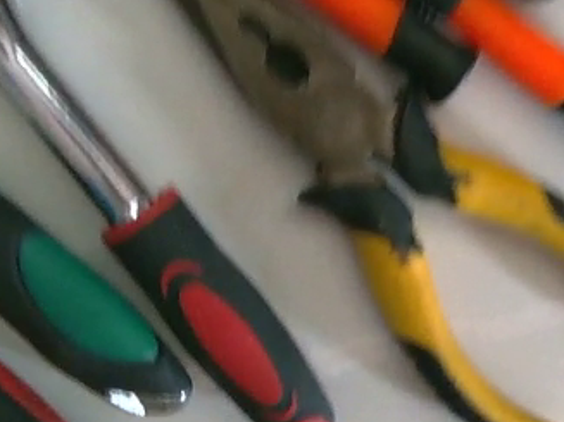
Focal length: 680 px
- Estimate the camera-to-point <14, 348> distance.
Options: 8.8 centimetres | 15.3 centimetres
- 15.3 centimetres
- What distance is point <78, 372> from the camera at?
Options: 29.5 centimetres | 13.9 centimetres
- 13.9 centimetres
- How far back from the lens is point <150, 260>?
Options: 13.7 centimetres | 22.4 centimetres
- 13.7 centimetres
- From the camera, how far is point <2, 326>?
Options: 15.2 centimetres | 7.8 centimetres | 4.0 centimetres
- 15.2 centimetres
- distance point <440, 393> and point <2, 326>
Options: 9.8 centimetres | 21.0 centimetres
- 9.8 centimetres
